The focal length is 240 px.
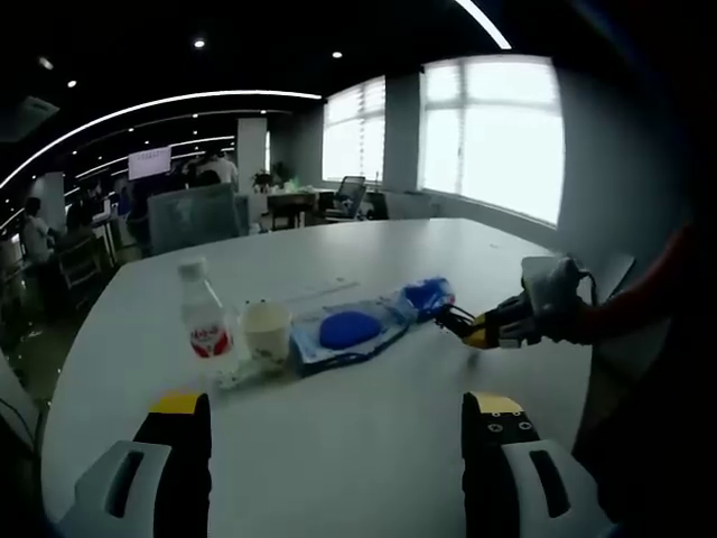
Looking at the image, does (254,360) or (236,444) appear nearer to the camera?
(236,444)

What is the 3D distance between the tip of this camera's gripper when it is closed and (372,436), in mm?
157

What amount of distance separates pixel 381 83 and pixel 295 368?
358.5 centimetres

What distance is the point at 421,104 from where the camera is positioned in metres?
2.053

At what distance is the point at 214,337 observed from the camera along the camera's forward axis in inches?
9.98

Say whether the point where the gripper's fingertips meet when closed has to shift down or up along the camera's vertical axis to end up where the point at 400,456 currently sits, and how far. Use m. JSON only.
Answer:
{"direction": "down", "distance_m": 0.132}

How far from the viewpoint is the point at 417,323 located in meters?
0.409

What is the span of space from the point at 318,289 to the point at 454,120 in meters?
2.462

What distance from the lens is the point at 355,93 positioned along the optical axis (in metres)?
2.854

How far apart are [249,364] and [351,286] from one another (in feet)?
0.945

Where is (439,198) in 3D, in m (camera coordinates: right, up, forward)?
(0.949, 0.894, 2.281)

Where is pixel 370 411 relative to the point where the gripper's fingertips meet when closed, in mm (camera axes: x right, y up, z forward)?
(27, -102, 129)

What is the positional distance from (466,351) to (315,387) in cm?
24.0

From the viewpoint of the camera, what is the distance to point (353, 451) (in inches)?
8.12

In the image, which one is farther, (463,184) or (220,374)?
(463,184)

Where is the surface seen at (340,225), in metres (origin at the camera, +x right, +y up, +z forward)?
(-0.044, 0.251, 1.017)

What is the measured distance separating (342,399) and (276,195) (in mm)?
2972

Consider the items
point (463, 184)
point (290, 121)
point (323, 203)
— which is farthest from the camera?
point (290, 121)

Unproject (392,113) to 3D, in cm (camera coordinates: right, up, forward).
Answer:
(54.0, 214.8, 242.0)

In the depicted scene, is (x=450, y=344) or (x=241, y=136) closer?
(x=450, y=344)

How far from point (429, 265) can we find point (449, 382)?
41.5cm

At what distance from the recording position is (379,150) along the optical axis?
9.350ft

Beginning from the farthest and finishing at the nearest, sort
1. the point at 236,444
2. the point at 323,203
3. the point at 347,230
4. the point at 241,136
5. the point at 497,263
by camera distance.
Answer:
the point at 241,136
the point at 323,203
the point at 347,230
the point at 497,263
the point at 236,444

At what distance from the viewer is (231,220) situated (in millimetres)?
1002

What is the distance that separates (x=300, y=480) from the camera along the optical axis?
0.171m

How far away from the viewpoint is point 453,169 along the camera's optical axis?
82.81 inches

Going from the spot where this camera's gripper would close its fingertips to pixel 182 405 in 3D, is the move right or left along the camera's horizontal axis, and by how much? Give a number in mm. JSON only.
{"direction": "left", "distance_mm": 70}
